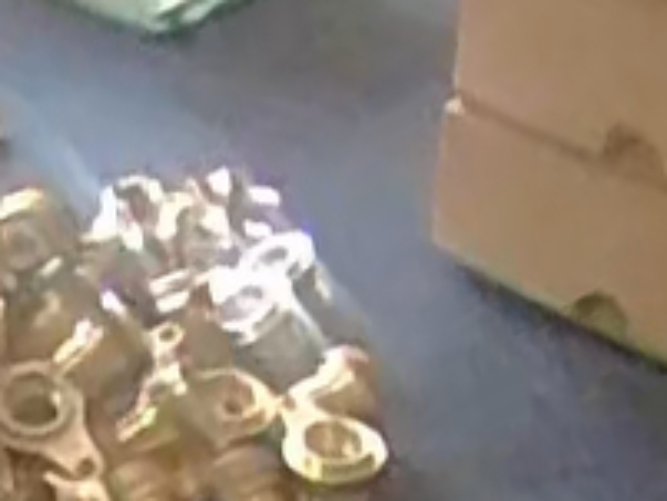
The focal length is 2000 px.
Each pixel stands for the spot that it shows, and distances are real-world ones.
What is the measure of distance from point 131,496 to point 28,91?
0.338 m

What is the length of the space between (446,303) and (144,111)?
223 mm

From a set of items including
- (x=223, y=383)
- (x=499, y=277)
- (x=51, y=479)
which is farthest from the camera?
(x=499, y=277)

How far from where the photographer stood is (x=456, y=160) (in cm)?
75.7

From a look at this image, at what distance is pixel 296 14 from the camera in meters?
0.994

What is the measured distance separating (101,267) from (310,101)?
10.36 inches

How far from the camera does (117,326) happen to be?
65.7 cm

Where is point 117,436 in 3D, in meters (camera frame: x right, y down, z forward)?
(-0.068, 0.058, 0.628)

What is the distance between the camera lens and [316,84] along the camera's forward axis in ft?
3.096

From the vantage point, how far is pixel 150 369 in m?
0.651

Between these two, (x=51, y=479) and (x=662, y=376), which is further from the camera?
(x=662, y=376)

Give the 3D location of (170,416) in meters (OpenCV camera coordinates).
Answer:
(-0.052, 0.053, 0.636)

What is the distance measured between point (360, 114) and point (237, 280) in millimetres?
233

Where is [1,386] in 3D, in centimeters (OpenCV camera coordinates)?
(-10.5, 4.3, 62.7)

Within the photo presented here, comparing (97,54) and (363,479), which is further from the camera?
(97,54)

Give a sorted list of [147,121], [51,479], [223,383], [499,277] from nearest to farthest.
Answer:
[51,479] → [223,383] → [499,277] → [147,121]

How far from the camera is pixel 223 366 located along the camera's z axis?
672 mm

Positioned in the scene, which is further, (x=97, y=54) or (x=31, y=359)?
(x=97, y=54)

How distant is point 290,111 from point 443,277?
17.1 centimetres

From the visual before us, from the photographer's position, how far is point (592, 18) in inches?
27.10

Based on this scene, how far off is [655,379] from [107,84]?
0.333m

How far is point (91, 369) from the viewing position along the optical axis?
2.107 feet

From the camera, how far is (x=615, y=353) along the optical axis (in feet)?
2.391
